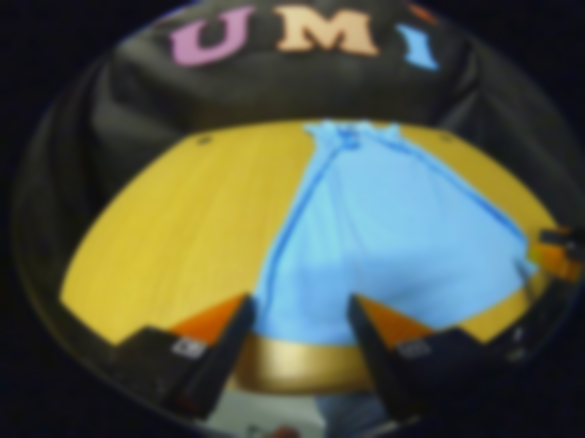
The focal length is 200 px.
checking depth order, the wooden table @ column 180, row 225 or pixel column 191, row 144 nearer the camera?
the wooden table @ column 180, row 225
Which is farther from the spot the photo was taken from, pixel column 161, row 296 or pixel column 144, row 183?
pixel column 144, row 183
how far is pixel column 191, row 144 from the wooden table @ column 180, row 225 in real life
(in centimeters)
~43.8 centimetres
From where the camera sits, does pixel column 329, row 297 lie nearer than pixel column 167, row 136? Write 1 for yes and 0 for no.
1
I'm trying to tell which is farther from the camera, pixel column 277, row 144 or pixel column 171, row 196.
pixel column 277, row 144
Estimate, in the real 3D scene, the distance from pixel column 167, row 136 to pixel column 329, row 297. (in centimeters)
~78.3 centimetres
